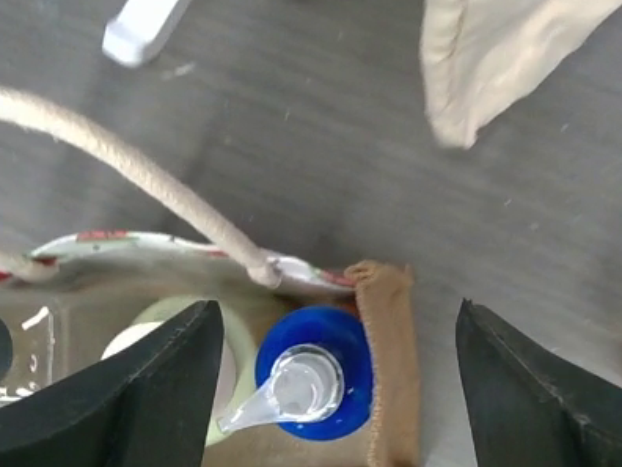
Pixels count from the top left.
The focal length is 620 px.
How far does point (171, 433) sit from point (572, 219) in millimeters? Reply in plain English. About 320 millimetres apart.
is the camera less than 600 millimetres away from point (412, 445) yes
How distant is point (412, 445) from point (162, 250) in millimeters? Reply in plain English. I get 191 millimetres.
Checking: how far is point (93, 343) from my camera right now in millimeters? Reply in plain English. Somewhere near 269 millimetres.
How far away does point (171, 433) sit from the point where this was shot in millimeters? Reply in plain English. I'd say 109 millimetres.
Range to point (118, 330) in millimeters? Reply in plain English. The camera is 289 millimetres from point (118, 330).
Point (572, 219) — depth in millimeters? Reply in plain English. 367 millimetres or so.
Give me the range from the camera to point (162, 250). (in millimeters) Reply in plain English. 274 millimetres from the camera.
